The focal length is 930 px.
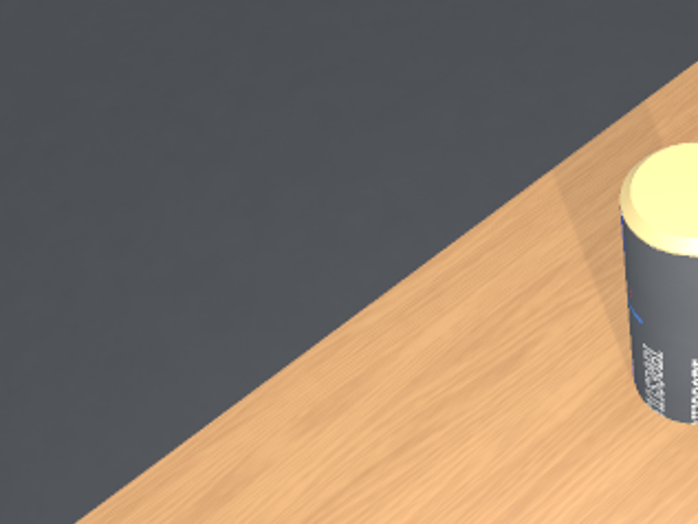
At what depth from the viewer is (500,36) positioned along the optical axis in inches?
61.74

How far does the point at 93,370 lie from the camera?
4.484 feet

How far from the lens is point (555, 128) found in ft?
4.601

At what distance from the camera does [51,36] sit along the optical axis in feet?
6.352

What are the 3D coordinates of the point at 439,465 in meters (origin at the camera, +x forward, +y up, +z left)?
(0.430, -0.095, -0.043)

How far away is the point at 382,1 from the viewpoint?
5.635 feet

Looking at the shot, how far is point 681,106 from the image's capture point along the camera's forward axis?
0.523 m

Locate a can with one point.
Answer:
[694,276]

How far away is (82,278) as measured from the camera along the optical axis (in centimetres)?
148.8

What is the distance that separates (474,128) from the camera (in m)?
1.451
